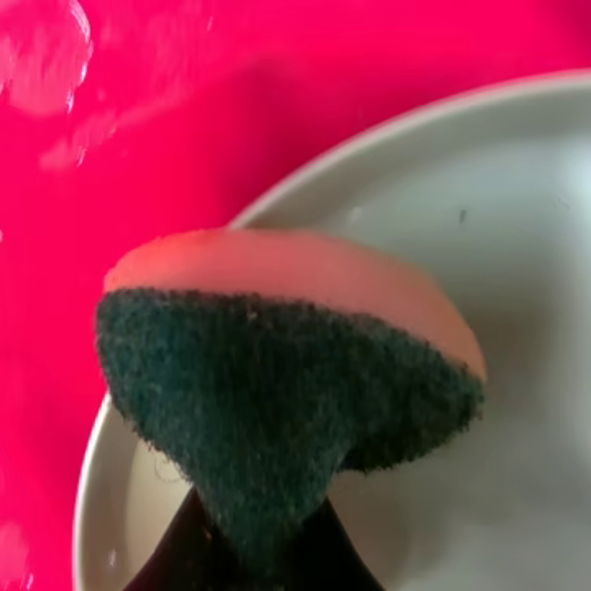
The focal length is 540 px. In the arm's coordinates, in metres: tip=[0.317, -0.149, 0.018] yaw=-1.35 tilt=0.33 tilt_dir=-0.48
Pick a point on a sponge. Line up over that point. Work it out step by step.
Sponge: at (294, 368)
Going straight down, the gripper lands at: (255, 485)
Gap right in the image ≈ 0.000 m
Gap up in the image ≈ 0.030 m
Image right, in the arm's axes = (cos(yaw), sin(yaw)) = (cos(-1.35), sin(-1.35)) = (0.219, -0.976)
Image up, in the arm's axes = (-sin(yaw), cos(yaw)) = (0.976, 0.219)
Move = gap right × image right + gap up × image up = 0.000 × (0.219, -0.976) + 0.030 × (0.976, 0.219) = (0.029, 0.007) m
New position = tip + move = (0.317, -0.149) + (0.029, 0.007) = (0.346, -0.142) m
Distance to move = √(0.029² + 0.007²) = 0.030 m
Already lined up (within 0.02 m)? 0.030 ≥ 0.02, so no
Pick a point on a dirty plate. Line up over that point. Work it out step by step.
Dirty plate: at (578, 194)
Going straight down, the gripper lands at: (255, 485)
Gap right in the image ≈ 0.061 m
Gap up in the image ≈ 0.052 m
Image right, in the arm's axes = (cos(yaw), sin(yaw)) = (cos(-1.35), sin(-1.35)) = (0.219, -0.976)
Image up, in the arm's axes = (-sin(yaw), cos(yaw)) = (0.976, 0.219)
Move = gap right × image right + gap up × image up = 0.061 × (0.219, -0.976) + 0.052 × (0.976, 0.219) = (0.064, -0.048) m
New position = tip + move = (0.317, -0.149) + (0.064, -0.048) = (0.381, -0.197) m
Distance to move = √(0.064² + (-0.048)²) = 0.080 m
Already lined up (within 0.02 m)? 0.080 ≥ 0.02, so no
